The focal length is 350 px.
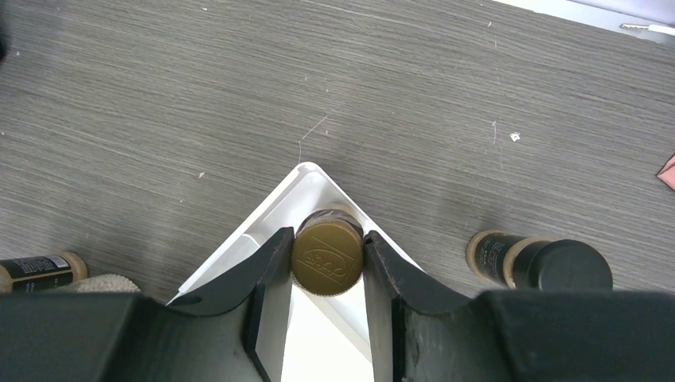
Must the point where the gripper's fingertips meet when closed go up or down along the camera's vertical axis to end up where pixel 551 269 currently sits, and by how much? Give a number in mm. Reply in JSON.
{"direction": "down", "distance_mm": 20}

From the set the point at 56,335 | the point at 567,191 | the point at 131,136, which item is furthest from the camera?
the point at 131,136

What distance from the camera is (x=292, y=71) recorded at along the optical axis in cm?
29.2

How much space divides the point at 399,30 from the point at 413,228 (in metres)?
0.166

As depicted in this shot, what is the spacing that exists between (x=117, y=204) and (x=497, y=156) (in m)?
0.323

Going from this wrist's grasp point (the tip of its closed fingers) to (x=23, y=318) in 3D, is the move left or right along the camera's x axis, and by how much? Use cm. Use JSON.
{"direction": "left", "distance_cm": 2.6}

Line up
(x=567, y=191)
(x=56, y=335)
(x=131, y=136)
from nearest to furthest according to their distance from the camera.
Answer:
(x=56, y=335) → (x=567, y=191) → (x=131, y=136)

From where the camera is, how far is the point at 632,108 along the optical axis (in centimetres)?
27.6

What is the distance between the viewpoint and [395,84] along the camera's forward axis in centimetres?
28.7

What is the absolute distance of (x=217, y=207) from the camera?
0.290 m

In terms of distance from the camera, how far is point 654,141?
10.78 inches

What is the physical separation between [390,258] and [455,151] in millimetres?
202

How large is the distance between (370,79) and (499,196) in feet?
0.471

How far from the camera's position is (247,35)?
0.970 feet

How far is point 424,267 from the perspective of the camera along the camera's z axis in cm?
27.9

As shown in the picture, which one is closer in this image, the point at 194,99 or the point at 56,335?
the point at 56,335

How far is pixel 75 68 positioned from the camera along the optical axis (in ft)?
0.991

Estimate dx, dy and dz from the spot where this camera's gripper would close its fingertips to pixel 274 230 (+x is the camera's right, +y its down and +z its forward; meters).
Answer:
(-0.046, 0.011, 0.135)

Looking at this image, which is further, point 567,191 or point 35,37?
point 35,37

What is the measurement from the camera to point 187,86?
296 mm

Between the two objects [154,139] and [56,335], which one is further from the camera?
[154,139]

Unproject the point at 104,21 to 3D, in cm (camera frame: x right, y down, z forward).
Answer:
(-20.3, -15.5, 30.3)

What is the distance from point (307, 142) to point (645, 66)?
282 millimetres

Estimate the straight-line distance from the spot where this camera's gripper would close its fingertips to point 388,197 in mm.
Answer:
143

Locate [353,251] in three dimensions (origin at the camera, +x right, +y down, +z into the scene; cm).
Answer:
(0.7, 2.0, 12.2)

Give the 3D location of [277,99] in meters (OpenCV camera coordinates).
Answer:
(-0.047, -0.081, 0.291)

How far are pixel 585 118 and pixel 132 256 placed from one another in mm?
394
